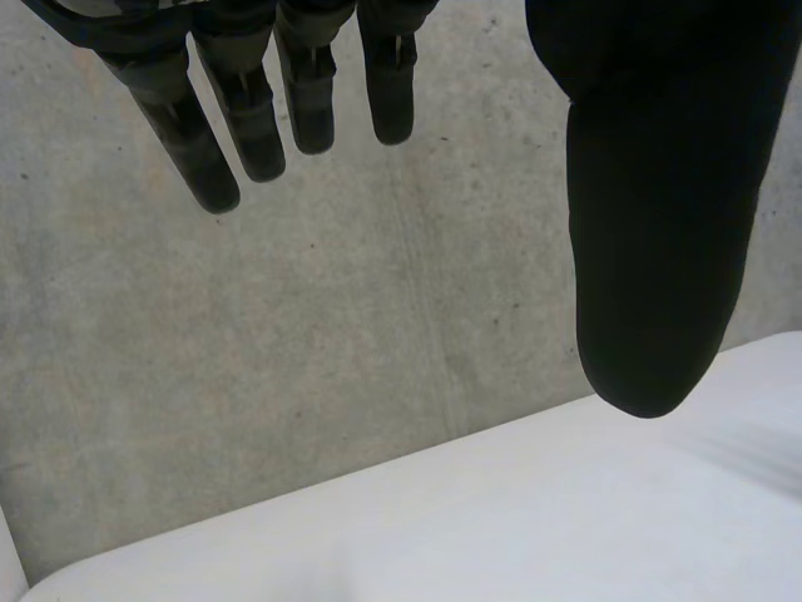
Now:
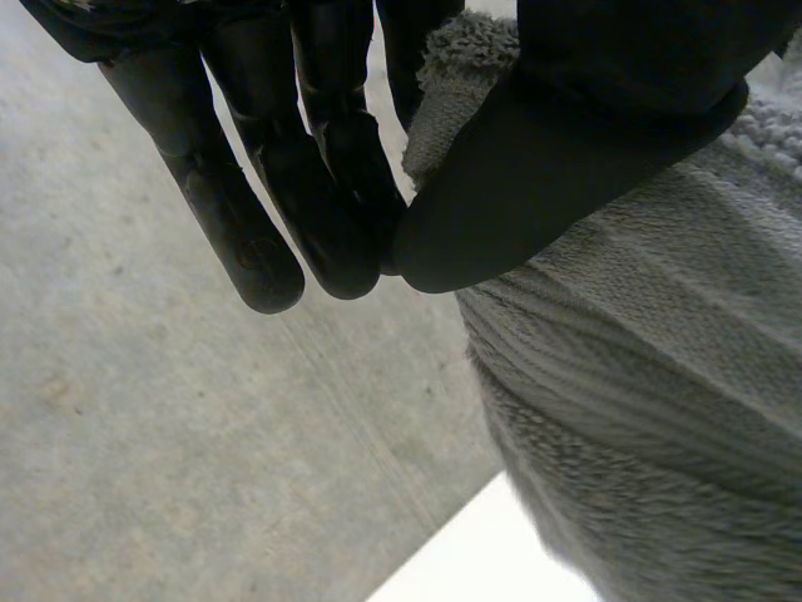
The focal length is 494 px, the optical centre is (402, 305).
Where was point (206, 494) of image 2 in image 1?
[288, 327]
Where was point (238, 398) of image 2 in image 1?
[340, 261]
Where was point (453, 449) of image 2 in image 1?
[496, 379]
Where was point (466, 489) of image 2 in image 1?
[494, 416]
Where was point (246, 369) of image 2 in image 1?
[354, 240]
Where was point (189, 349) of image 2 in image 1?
[316, 205]
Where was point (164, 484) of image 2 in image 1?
[260, 305]
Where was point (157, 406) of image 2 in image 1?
[275, 241]
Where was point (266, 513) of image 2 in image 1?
[328, 362]
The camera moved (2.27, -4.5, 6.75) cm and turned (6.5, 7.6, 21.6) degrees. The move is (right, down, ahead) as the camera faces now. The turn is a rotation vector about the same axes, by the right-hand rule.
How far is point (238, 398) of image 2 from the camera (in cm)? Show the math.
Match in image 1: (340, 261)
Lens distortion: small
Without the rotation = (340, 261) rotated by (-6.5, -7.6, -21.6) degrees = (272, 355)
Parallax in y = 355 - 398 = -43 px
Pixels from centre = 355 - 305 = 50 px
Depth = (focal length * move down - pixels from centre * move ahead) / parallax = (494 * (-4.5) - 50 * 6.75) / (-43) = (-2223 - 337.5) / (-43) = -2560.5 / (-43) = 59.5 cm
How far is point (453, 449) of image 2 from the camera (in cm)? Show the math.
Match in image 1: (496, 379)
Lens distortion: small
Without the rotation = (496, 379) rotated by (-6.5, -7.6, -21.6) degrees = (463, 406)
Parallax in y = 406 - 449 = -43 px
Pixels from centre = 406 - 305 = 101 px
Depth = (focal length * move down - pixels from centre * move ahead) / parallax = (494 * (-4.5) - 101 * 6.75) / (-43) = (-2223 - 681.75) / (-43) = -2904.75 / (-43) = 67.6 cm
